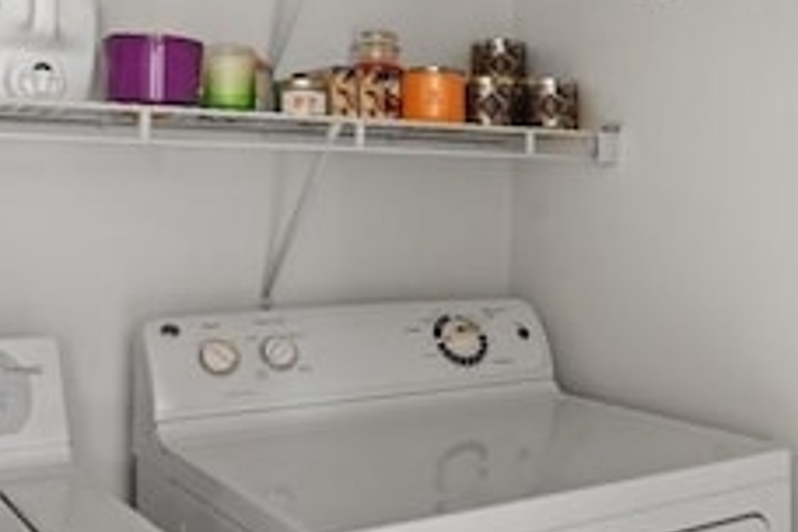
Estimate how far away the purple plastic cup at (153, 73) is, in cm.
166.3
